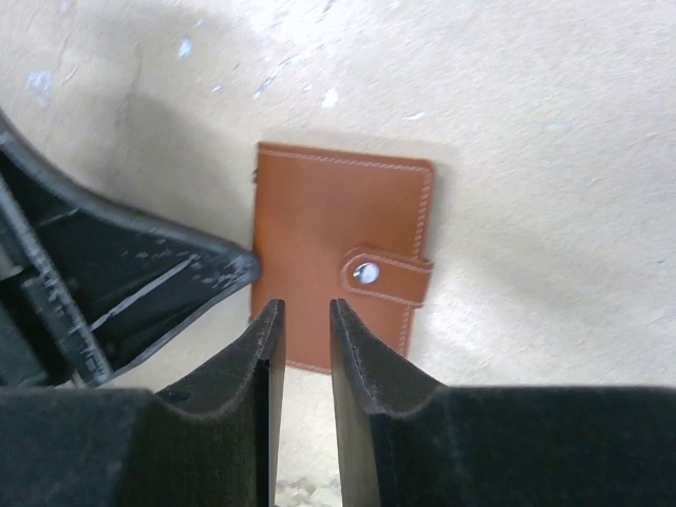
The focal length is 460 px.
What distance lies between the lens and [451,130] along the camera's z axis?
0.635 ft

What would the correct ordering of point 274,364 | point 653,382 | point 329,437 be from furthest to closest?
point 329,437
point 653,382
point 274,364

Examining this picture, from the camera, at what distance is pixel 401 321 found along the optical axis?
212mm

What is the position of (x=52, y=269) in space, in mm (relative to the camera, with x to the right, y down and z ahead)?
(-92, 5, 142)

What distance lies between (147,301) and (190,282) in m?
0.019

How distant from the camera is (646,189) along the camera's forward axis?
186 millimetres

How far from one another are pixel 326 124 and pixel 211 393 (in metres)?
0.153

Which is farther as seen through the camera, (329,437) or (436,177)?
(329,437)

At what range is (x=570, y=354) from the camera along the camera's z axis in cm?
21.2

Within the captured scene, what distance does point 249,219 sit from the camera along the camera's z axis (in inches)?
8.78

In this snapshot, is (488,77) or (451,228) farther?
(451,228)

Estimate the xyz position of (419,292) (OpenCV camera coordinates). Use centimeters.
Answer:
(3.6, 1.7, 20.3)

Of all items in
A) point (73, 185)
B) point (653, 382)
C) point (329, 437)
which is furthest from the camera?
point (329, 437)

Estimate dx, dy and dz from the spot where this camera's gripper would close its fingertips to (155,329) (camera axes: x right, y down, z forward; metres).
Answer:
(-0.064, 0.013, 0.033)

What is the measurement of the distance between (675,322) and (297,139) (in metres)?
0.180

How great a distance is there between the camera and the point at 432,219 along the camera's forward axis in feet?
0.676

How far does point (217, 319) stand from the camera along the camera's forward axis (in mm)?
245

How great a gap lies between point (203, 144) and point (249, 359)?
151 millimetres

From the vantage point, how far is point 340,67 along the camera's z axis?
194mm

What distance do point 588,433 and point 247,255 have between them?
0.181m

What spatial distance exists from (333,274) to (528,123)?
0.334 ft

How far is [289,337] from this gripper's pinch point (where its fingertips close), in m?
0.080

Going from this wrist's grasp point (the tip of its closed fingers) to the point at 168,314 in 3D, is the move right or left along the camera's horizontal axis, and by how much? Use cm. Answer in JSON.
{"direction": "left", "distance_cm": 6.0}

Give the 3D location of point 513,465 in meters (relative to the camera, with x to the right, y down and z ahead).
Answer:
(0.012, 0.014, 0.031)

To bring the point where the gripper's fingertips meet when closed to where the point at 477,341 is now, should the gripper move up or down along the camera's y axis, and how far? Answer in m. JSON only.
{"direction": "down", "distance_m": 0.024}

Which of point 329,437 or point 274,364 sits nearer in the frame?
point 274,364

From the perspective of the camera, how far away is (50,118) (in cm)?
22.8
